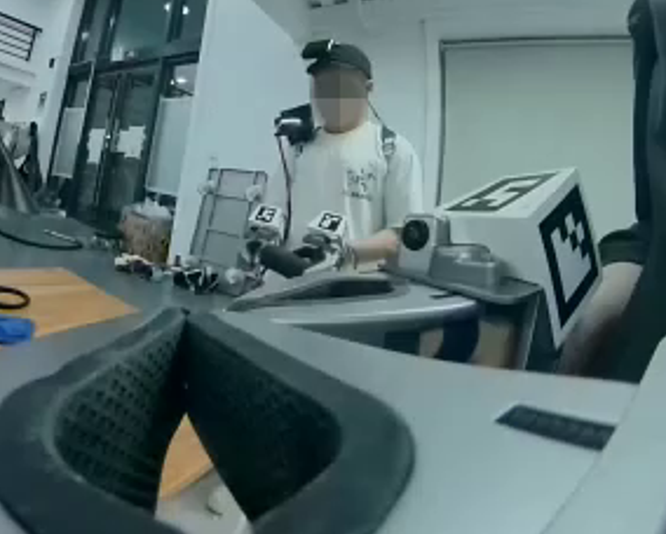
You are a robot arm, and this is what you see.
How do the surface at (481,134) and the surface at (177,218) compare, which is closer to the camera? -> That would be the surface at (481,134).
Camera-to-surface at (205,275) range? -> Looks like 2.97 meters.
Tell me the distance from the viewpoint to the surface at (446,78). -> 2.77 meters.
